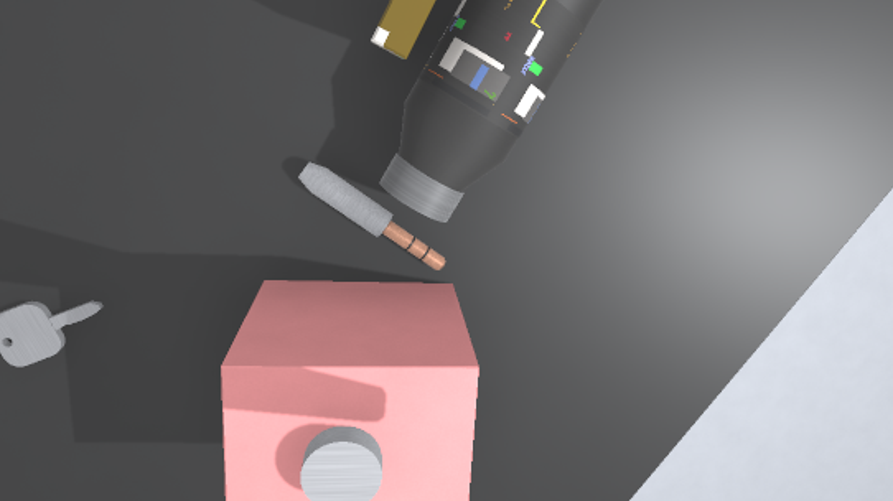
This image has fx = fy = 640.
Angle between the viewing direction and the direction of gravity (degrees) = 18
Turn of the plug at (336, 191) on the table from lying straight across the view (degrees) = 37
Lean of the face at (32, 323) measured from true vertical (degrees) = 90
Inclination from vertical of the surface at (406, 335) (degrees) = 0
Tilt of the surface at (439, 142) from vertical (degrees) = 61
